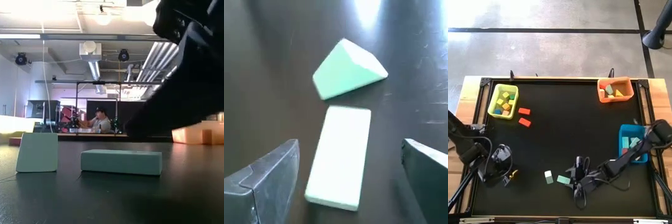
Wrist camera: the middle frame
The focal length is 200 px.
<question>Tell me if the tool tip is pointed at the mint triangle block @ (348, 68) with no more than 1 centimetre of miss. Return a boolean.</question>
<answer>False</answer>
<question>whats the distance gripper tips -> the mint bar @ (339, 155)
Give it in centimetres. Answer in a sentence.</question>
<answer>Measured from the fingertips, the mint bar @ (339, 155) is 1.7 centimetres away.</answer>
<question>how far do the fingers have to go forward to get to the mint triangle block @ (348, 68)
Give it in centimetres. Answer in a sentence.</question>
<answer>Moving straight along its axis, the tool tip reaches the level of the mint triangle block @ (348, 68) after 6.2 centimetres.</answer>
